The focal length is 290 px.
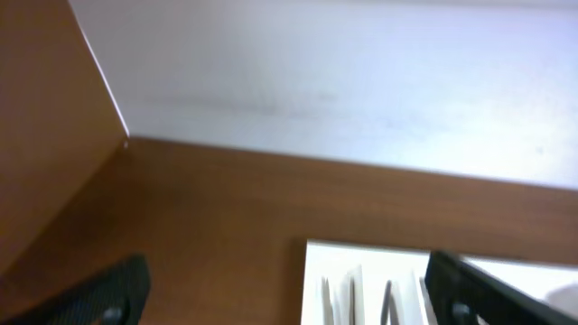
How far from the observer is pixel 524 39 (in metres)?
0.47

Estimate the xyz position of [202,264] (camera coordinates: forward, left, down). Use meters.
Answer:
(0.526, 0.157, 0.181)

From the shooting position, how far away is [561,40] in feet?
1.51

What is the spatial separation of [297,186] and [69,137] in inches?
19.58

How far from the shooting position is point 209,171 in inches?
27.23

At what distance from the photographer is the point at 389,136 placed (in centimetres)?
64.9

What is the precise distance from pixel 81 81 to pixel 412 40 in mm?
672

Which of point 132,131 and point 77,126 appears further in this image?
point 132,131

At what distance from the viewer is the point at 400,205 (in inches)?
24.32

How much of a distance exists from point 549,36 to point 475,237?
0.36 meters

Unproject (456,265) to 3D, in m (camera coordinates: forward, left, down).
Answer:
(0.080, -0.046, 0.028)

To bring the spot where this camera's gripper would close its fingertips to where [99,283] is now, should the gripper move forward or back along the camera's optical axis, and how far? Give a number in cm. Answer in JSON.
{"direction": "back", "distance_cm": 2.3}

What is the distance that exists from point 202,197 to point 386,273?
0.40 meters

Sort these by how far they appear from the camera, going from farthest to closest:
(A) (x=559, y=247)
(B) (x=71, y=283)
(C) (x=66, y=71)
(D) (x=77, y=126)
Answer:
(D) (x=77, y=126), (C) (x=66, y=71), (A) (x=559, y=247), (B) (x=71, y=283)

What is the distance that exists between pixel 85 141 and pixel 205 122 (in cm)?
26.8

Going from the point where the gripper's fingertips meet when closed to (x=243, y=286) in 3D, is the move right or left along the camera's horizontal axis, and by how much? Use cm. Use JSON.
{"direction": "left", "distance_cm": 7.8}

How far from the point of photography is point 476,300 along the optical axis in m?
0.07

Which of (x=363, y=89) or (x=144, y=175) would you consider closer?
(x=363, y=89)

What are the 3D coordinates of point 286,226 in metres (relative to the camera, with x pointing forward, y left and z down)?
(0.584, 0.006, 0.125)

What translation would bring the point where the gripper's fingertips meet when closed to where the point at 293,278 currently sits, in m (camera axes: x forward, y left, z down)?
(0.412, -0.006, 0.166)

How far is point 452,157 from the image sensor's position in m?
0.66

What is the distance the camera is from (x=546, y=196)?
63.4cm

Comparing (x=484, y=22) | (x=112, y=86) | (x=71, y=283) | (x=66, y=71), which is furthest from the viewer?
(x=112, y=86)

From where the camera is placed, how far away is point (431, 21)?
475 millimetres

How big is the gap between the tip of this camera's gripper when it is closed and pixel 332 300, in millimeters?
434

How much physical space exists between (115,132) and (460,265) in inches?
32.92

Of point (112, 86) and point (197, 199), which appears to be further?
point (112, 86)
